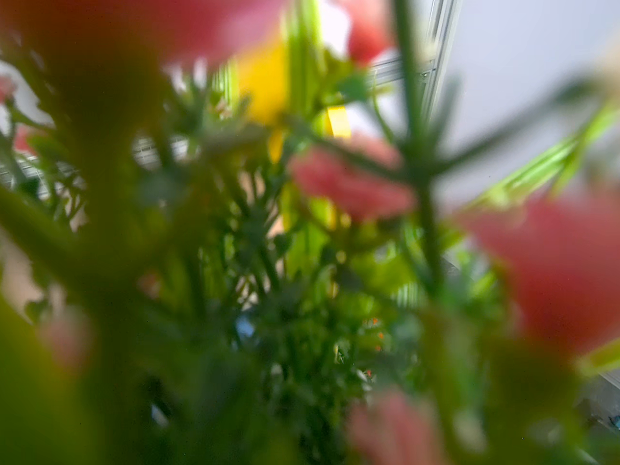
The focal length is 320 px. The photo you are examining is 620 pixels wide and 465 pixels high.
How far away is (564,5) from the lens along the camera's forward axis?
51.7 centimetres

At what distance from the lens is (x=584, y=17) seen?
1.662 ft

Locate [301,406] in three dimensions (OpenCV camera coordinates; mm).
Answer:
(-5, 71, 149)

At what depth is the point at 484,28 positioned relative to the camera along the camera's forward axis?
610mm

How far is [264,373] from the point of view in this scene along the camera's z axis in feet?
0.37

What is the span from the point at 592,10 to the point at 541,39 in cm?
6.4

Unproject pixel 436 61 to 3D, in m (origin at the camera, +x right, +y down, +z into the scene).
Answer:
(0.262, -0.343, 0.702)

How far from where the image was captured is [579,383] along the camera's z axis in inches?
3.22

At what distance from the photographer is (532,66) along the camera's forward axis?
57.8cm

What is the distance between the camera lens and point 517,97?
2.005 feet

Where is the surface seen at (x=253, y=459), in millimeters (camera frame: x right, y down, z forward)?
(-11, 41, 65)

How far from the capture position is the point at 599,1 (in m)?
0.49

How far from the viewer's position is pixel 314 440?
15.0cm
